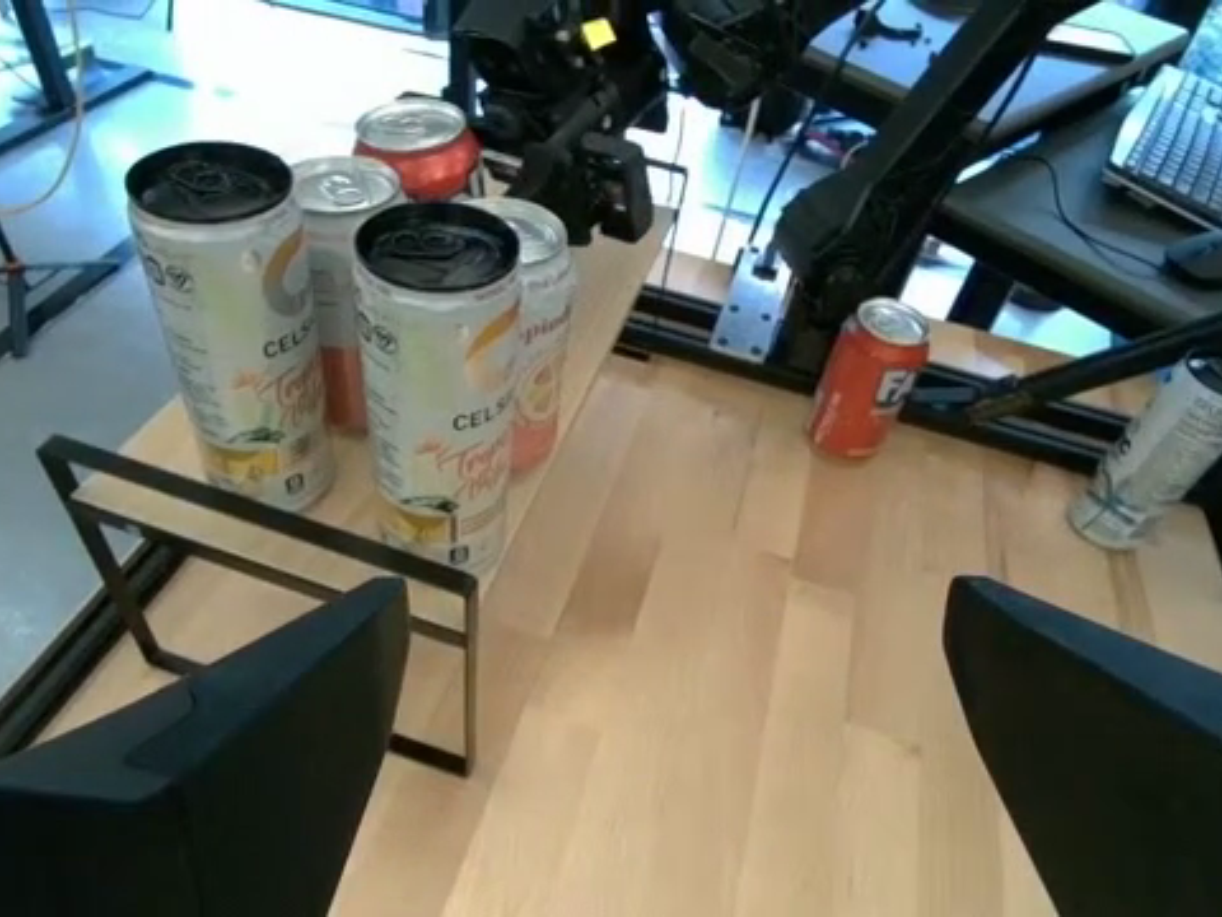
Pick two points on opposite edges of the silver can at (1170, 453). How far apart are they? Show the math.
Physical size ≈ 5.9 cm
Opposite edges: (1134, 421), (1199, 478)
Size in pixels = √((1199 - 1134)² + (478 - 421)²) = 86 px
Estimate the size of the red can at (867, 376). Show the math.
Physical size ≈ 12.5 cm
Opposite edges: (830, 452), (903, 306)
Size in pixels = √((903 - 830)² + (452 - 306)²) = 163 px
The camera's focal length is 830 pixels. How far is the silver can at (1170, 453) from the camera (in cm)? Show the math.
Distance from the camera = focal length × physical size / size in pixels = 830 × 5.9 / 86 = 56.9 cm
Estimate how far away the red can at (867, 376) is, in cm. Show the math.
Distance from the camera = focal length × physical size / size in pixels = 830 × 12.5 / 163 = 63.7 cm
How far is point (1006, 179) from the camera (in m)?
0.912
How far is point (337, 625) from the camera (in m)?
0.089
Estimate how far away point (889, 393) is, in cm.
61.6
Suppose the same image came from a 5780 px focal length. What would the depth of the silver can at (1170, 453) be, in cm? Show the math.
Distance from the camera = focal length × physical size / size in pixels = 5780 × 5.9 / 86 = 396.5 cm
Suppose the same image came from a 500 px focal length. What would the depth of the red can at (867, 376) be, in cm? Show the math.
Distance from the camera = focal length × physical size / size in pixels = 500 × 12.5 / 163 = 38.3 cm
